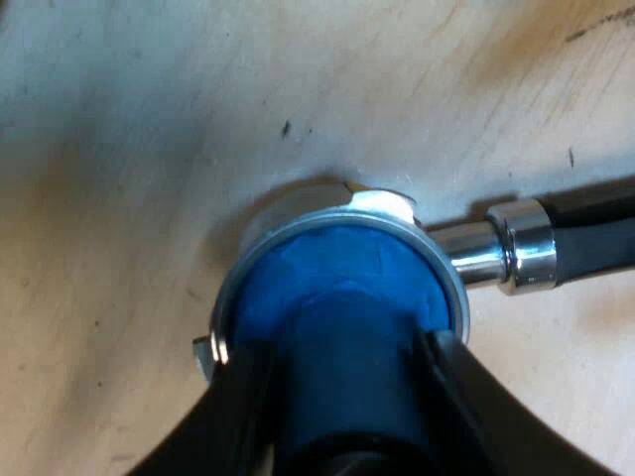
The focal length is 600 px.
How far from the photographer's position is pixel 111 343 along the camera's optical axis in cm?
16.6

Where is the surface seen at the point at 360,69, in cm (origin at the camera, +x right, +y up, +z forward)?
(1.0, 5.0, 16.4)

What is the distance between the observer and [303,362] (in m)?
0.097

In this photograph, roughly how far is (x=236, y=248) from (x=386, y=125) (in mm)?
54

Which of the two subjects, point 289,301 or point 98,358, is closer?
point 289,301

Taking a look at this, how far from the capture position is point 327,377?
9.1 centimetres

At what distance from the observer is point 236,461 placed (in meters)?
0.078

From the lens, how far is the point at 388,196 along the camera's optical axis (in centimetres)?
14.2

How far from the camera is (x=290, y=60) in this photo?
0.530 ft

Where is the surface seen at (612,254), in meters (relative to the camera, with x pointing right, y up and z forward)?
(0.074, 0.000, 0.156)

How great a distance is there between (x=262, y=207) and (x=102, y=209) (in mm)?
42

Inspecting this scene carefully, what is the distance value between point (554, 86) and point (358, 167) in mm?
60

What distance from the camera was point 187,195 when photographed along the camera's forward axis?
163 mm

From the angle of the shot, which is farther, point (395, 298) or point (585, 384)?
point (585, 384)

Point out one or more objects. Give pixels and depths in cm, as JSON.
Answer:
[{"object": "metal holder", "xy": [501, 253], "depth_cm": 15.5}, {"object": "blue tamper", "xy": [338, 283], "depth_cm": 11.8}, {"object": "pale wooden table", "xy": [148, 149], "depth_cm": 16.0}]

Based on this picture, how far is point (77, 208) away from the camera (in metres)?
0.160

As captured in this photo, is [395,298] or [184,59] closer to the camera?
[395,298]

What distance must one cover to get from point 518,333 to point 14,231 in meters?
0.144
